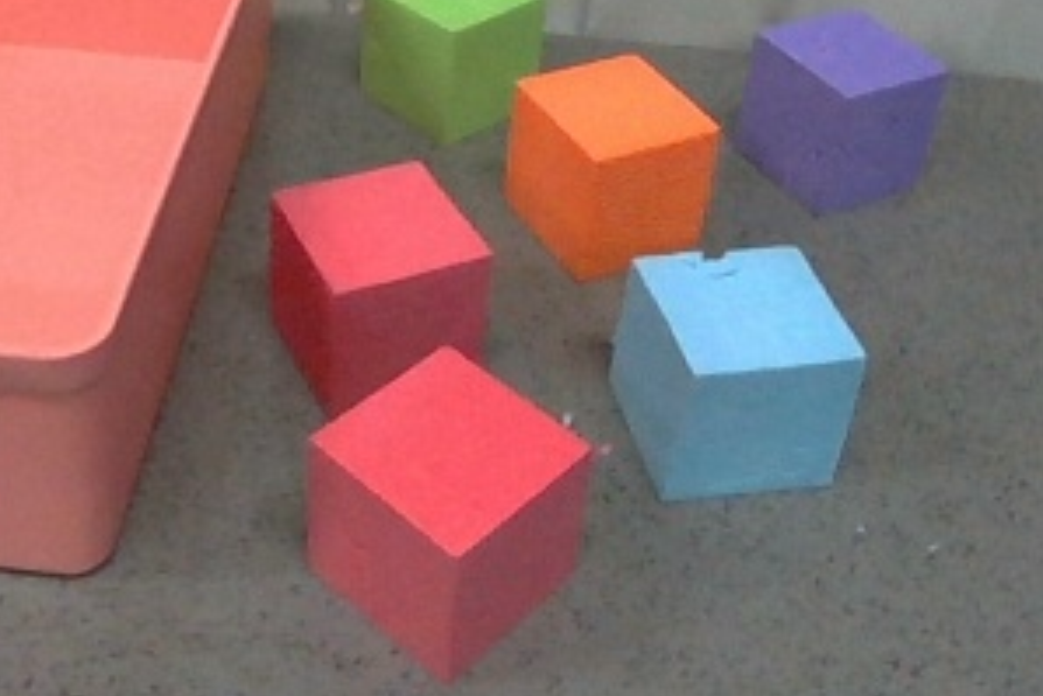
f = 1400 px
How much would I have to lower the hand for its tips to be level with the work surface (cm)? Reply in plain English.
The tips are 27.6 centimeters up.

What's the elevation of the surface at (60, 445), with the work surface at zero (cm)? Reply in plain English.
It's 6.4 centimeters up.

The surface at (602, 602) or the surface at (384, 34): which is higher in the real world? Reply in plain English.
It's the surface at (384, 34).

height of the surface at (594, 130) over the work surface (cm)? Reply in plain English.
Its height is 6.0 centimeters.

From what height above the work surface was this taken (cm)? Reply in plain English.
The camera is at 34.7 centimeters.

